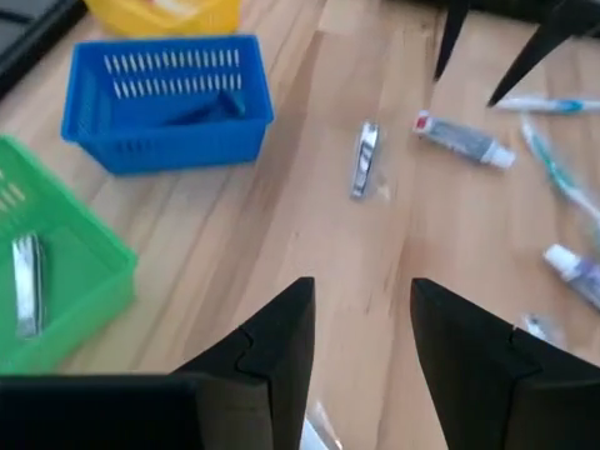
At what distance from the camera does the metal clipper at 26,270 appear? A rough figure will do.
0.29 meters

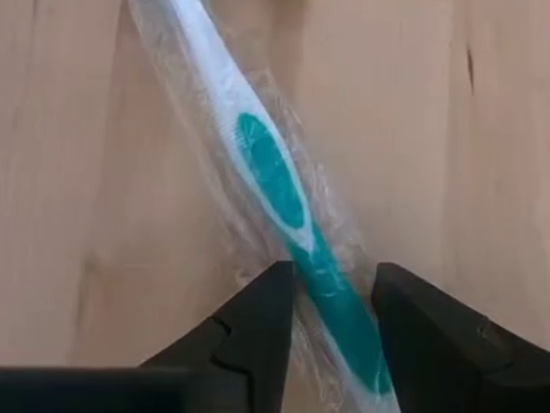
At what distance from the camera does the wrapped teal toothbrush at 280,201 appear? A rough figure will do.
0.10 meters

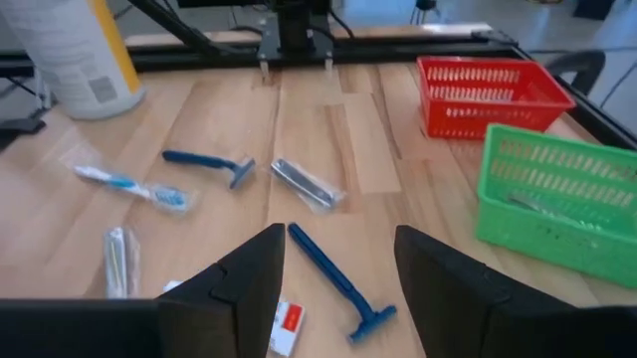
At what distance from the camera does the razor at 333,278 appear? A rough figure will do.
0.25 meters

